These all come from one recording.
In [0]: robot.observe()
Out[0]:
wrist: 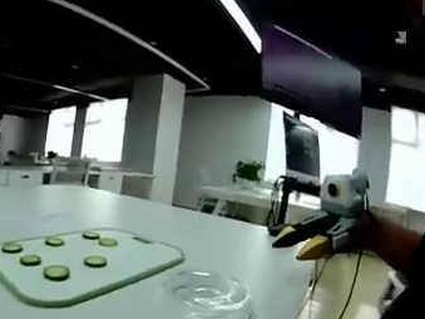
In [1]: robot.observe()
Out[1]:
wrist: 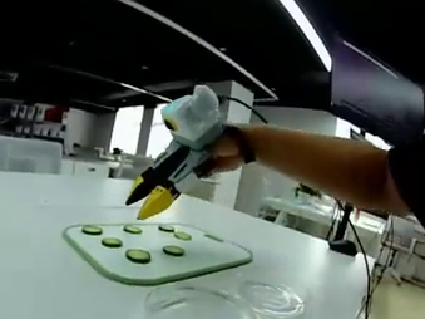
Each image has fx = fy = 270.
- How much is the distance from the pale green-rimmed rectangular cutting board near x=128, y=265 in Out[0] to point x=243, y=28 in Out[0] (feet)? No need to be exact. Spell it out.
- ten feet
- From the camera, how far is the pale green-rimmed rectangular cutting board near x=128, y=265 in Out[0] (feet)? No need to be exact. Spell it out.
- one foot
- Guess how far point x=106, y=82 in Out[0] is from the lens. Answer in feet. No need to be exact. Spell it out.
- seventeen feet
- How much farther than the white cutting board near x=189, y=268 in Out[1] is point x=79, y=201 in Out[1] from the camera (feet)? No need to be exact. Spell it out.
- one foot
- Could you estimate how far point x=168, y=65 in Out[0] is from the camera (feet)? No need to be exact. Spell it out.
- fifteen feet
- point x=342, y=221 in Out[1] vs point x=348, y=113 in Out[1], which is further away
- point x=342, y=221 in Out[1]
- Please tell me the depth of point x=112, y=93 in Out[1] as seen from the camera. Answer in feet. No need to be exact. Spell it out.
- nineteen feet
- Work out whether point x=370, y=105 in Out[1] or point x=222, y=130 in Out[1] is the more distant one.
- point x=370, y=105 in Out[1]
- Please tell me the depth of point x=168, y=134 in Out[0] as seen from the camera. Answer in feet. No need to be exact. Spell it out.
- sixteen feet
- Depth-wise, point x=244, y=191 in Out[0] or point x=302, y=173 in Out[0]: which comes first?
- point x=302, y=173 in Out[0]
